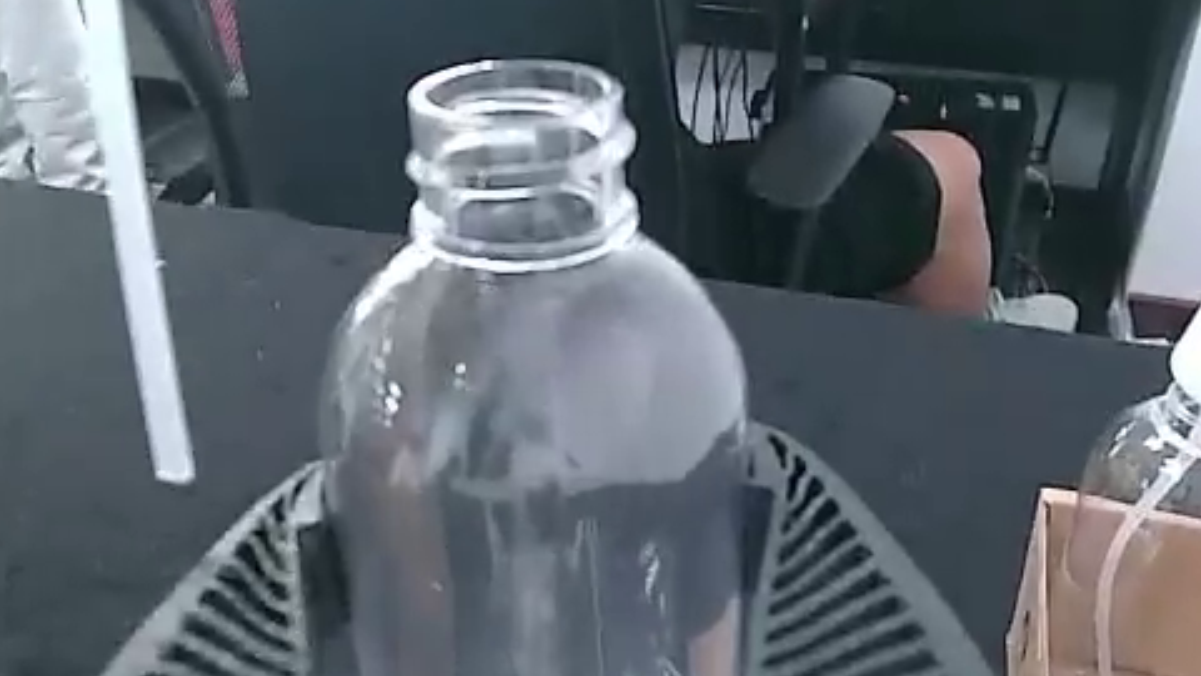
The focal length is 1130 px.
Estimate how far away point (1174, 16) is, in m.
1.424
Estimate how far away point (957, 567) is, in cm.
31.7
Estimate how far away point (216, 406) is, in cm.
37.9
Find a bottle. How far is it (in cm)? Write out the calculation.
Position in the image: (536, 386)
Edges: (326, 486), (741, 486)
Apparent size = 741 − 326 = 415 px
Real size ≈ 5.1 cm
Depth = focal length × real size / apparent size = 1130 × 5.1 / 415 = 13.9 cm
